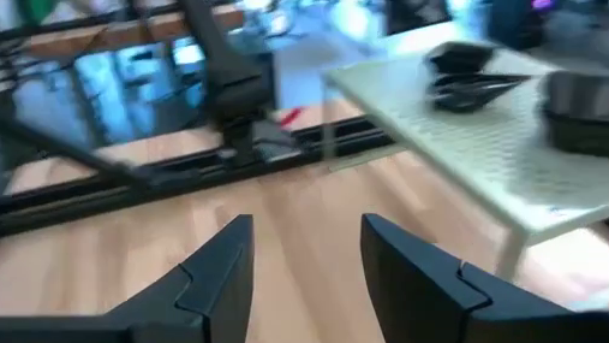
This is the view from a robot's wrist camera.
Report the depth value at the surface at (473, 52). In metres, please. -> Approximately 0.444 metres.
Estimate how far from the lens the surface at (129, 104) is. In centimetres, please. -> 253.4 centimetres from the camera.
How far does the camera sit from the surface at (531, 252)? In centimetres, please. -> Maybe 43.4 centimetres.
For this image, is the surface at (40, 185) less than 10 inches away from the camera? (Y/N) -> N
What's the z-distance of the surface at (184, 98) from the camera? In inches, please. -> Maybe 101.3 inches.
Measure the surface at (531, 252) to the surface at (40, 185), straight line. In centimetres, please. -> Looks like 66.8 centimetres.
